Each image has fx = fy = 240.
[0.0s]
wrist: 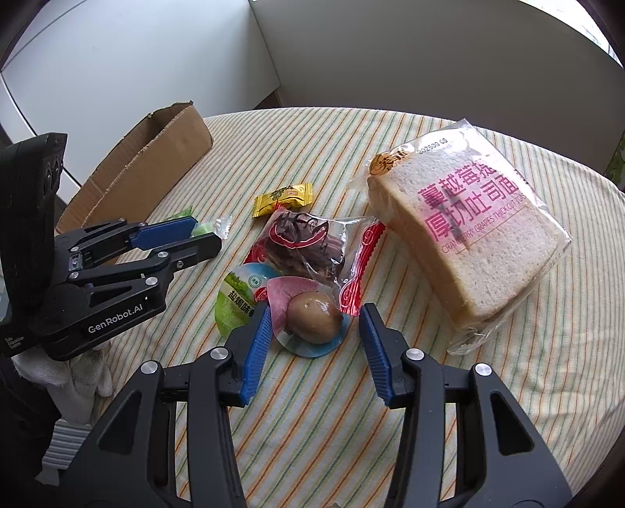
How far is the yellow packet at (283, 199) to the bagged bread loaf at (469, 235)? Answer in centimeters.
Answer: 11.8
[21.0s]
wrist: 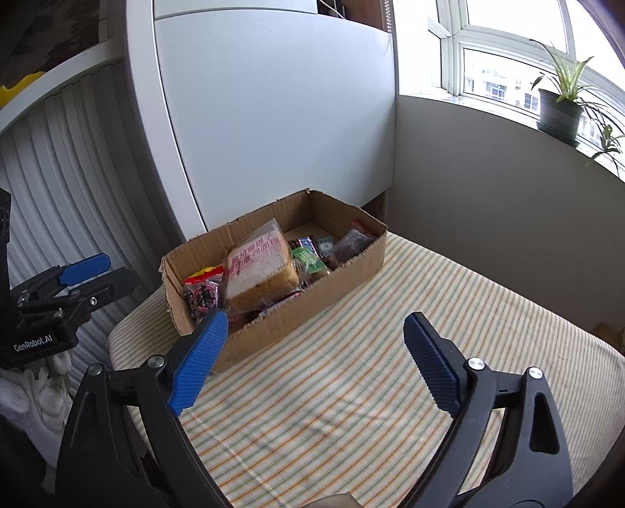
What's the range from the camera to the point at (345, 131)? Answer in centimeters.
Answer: 49.7
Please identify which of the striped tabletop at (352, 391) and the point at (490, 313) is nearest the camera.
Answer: striped tabletop at (352, 391)
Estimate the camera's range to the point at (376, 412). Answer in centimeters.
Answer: 15.4
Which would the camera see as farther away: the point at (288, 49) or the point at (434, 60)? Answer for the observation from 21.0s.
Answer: point at (434, 60)
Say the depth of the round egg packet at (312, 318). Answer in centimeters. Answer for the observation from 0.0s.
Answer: 10.6
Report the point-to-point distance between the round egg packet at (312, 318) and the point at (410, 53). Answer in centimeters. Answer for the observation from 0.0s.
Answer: 61.7
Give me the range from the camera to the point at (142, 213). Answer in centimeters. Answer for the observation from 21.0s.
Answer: 37.1
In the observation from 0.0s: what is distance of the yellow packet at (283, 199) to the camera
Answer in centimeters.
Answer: 16.3
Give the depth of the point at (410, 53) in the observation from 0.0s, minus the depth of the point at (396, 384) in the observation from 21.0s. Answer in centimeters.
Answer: 22.6
